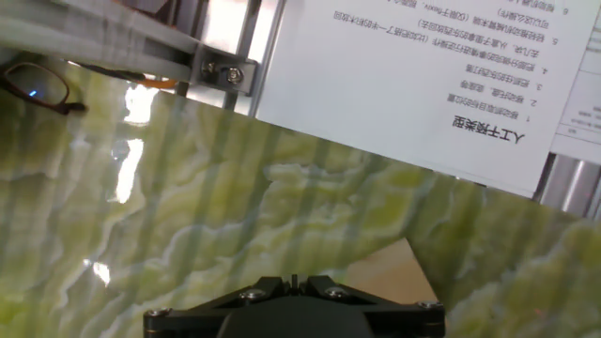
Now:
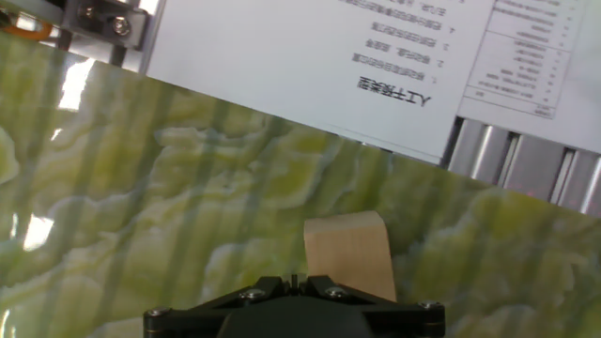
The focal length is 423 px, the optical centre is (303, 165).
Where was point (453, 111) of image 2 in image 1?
[546, 147]
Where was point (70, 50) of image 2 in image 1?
[188, 96]
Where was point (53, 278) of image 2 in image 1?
[176, 296]
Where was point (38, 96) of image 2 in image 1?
[162, 137]
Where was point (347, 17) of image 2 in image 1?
[443, 60]
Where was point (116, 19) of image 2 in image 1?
[230, 70]
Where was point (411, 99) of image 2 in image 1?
[505, 136]
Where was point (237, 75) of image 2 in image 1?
[337, 116]
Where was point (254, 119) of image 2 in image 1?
[352, 156]
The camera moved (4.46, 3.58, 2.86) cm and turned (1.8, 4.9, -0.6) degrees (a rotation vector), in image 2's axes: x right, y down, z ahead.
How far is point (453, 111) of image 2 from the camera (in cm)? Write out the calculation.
Match in image 1: (546, 147)
Lens distortion: small
Corrected for the turn = (546, 147) rotated by (-1.8, -4.9, 0.6) degrees = (500, 163)
Parallax in y = 163 - 111 = 52 px
Pixels from centre = 163 - 165 = -2 px
Depth = (focal length * move down - pixels from centre * move ahead) / parallax = (423 * 3.58 - (-2) * 2.86) / 52 = (1514.34 - (-5.72)) / 52 = 1520.06 / 52 = 29.2 cm
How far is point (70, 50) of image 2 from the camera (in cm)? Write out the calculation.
Match in image 1: (188, 96)
Lens distortion: small
Corrected for the turn = (188, 96) rotated by (-1.8, -4.9, 0.6) degrees = (149, 106)
Parallax in x = 149 - 70 = 79 px
Pixels from centre = 149 - 303 = -154 px
Depth = (focal length * move right - pixels from centre * move ahead) / parallax = (423 * 4.46 - (-154) * 2.86) / 79 = (1886.58 - (-440.44)) / 79 = 2327.02 / 79 = 29.5 cm
